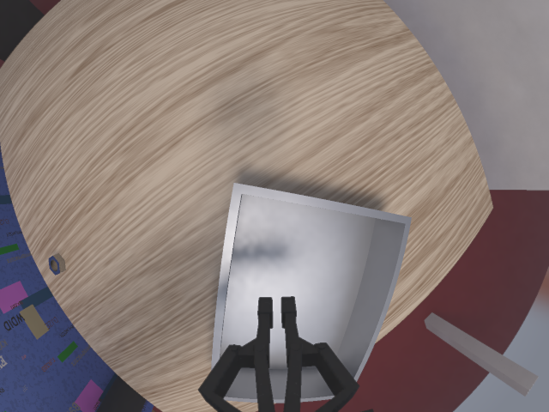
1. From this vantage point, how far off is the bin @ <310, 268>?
240 millimetres
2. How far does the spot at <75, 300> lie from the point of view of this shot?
202 millimetres
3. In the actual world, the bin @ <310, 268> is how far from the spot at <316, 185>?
93 millimetres
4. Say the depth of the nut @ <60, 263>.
188 millimetres
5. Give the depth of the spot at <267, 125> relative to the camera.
228 millimetres
